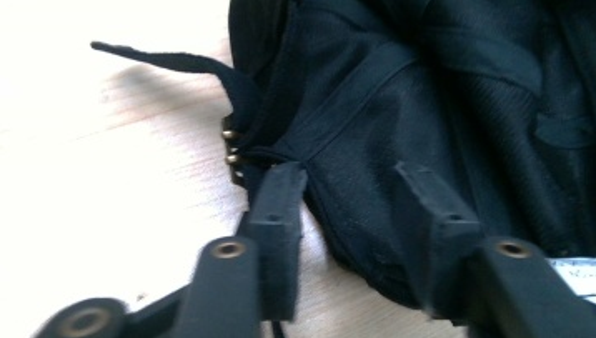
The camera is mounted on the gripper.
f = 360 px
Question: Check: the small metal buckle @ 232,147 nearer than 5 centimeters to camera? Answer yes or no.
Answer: No.

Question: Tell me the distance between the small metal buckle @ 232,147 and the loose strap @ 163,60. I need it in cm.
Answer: Looks like 5.0 centimeters.

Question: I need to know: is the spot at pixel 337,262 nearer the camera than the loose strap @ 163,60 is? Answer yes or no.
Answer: Yes.

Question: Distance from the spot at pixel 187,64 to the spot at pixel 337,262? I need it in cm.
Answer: Looks like 9.5 centimeters.

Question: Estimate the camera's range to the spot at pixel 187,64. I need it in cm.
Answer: Roughly 14.3 centimeters.

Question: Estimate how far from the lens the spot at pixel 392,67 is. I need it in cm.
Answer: About 14.3 centimeters.

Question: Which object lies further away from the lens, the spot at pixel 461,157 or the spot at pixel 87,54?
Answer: The spot at pixel 87,54 is further.

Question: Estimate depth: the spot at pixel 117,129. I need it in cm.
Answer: Roughly 14.2 centimeters.

